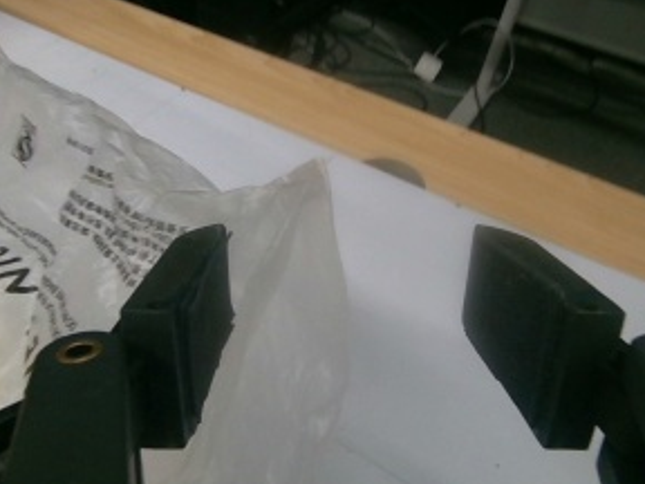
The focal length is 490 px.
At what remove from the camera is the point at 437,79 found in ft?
5.202

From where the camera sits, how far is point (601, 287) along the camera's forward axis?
0.242m

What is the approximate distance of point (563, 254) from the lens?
0.256 meters

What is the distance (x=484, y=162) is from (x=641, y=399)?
0.931 ft

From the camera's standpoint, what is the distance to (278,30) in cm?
160.0

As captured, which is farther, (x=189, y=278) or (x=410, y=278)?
(x=410, y=278)

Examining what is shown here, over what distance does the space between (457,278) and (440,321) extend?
28 mm

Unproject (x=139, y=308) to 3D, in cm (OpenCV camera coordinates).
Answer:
(-2.7, 1.0, 7.2)

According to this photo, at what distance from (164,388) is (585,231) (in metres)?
0.288

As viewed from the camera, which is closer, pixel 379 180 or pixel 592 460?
pixel 592 460

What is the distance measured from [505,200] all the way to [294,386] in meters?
0.189

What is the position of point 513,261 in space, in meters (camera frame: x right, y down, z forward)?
(0.035, 0.004, 0.089)

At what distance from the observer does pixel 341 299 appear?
0.725 ft

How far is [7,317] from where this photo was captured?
0.621 feet

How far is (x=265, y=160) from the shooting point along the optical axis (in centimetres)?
29.3

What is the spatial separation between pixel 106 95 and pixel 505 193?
0.269 m

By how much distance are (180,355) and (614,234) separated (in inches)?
11.75

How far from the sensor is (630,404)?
6.8 cm

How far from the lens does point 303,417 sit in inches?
7.41

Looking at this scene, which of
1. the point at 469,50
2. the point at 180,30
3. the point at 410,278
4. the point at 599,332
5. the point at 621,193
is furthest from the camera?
the point at 469,50

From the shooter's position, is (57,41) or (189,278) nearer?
(189,278)

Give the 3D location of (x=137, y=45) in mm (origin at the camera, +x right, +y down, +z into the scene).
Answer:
(-150, -159, 391)

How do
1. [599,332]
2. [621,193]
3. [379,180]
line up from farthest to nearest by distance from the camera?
1. [621,193]
2. [379,180]
3. [599,332]
